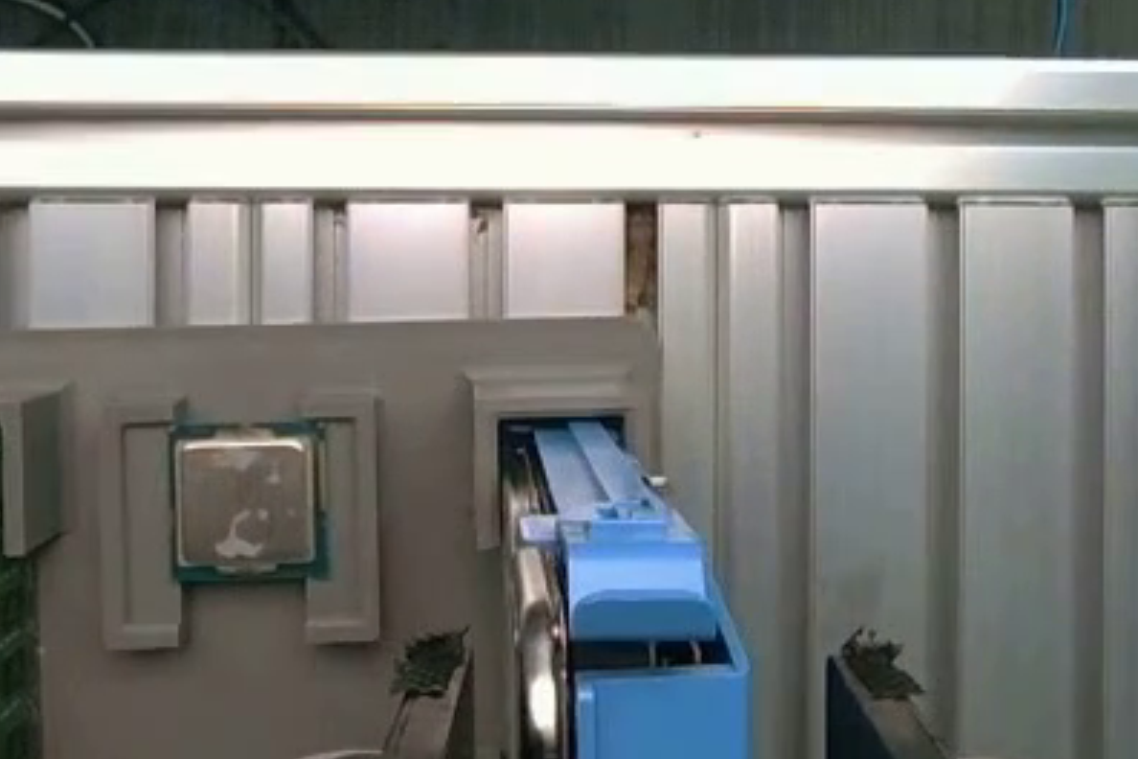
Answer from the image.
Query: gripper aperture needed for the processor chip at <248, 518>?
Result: Roughly 33 millimeters.
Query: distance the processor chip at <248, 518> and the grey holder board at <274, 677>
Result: That's roughly 43 millimeters.
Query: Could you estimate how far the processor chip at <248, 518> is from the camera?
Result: That's 264 millimeters.
